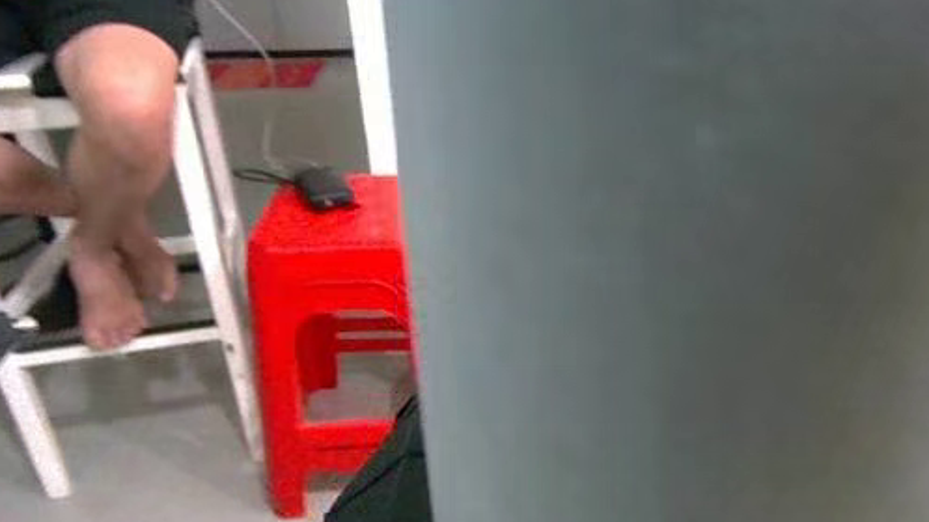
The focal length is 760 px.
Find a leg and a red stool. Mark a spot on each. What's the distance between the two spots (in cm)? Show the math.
Leg: at (118, 69), depth: about 91.1 cm
Red stool: at (325, 269), depth: about 99.0 cm
Offset across the image: about 33.1 cm
Depth offset = 99.0 - 91.1 = 7.9 cm
Total distance = sqrt(offset across the image^2 + depth offset^2) = sqrt(33.1^2 + 7.9^2) = 34.0 cm
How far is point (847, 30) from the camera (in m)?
0.04
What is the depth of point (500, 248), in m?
0.05
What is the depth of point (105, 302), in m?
0.99
